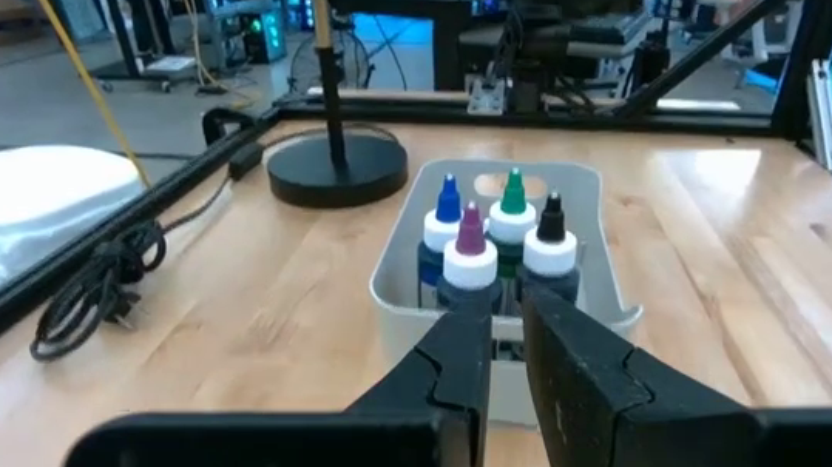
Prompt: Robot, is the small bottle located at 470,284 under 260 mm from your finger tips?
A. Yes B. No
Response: A

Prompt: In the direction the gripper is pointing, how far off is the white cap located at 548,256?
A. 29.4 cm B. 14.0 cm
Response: B

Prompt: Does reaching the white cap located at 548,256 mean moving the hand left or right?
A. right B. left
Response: A

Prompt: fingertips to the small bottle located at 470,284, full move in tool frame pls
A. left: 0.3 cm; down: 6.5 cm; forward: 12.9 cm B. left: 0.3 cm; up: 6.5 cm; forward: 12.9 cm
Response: A

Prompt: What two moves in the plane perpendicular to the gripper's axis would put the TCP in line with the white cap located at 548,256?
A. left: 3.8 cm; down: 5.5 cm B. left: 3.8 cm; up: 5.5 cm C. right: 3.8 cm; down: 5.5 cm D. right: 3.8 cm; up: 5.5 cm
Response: C

